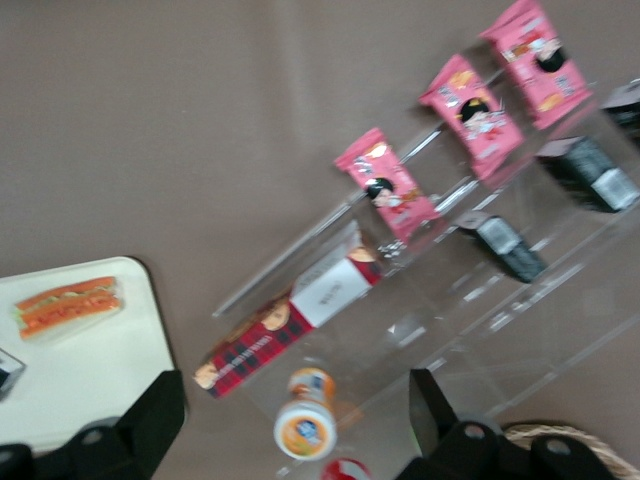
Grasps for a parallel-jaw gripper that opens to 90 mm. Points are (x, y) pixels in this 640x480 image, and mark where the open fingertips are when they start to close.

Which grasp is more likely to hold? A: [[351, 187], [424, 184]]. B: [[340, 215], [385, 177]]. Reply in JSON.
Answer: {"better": "A", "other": "finger_hits_object"}

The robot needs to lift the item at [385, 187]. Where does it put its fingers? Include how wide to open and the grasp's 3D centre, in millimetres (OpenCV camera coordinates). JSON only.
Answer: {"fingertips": [[364, 206], [412, 167]], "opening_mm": 70, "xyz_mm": [73, -61, 444]}

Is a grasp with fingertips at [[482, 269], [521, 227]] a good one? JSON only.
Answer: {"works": true}

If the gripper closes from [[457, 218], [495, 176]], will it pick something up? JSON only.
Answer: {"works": false, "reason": "slips"}

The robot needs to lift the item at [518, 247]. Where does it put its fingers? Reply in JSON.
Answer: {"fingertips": [[477, 264], [519, 225]]}

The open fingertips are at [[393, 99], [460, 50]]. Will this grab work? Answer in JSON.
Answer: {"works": false, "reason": "slips"}

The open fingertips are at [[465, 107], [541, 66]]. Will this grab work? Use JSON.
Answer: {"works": false, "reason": "finger_hits_object"}

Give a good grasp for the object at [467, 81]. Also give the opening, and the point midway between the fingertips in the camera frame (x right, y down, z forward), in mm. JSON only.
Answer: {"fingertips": [[436, 147], [503, 98]], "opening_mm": 87, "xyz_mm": [160, -130, 424]}

